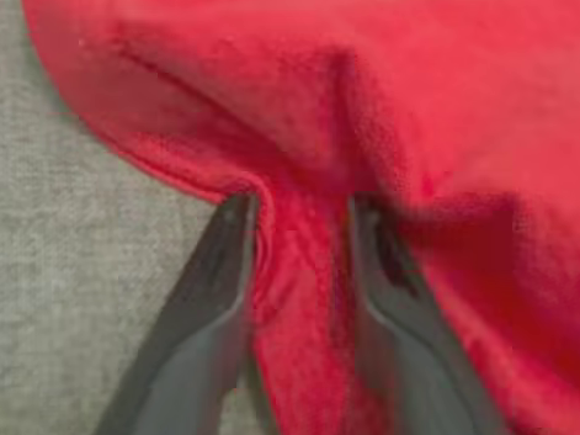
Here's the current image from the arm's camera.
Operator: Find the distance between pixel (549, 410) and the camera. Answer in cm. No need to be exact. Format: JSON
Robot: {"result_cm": 8}
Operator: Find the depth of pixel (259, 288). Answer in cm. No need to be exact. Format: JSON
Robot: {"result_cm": 9}
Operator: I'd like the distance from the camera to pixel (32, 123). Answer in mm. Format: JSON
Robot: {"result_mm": 97}
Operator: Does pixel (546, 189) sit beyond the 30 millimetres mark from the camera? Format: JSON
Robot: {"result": true}
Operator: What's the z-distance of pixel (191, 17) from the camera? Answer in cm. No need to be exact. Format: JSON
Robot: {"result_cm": 9}
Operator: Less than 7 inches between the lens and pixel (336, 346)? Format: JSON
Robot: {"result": true}
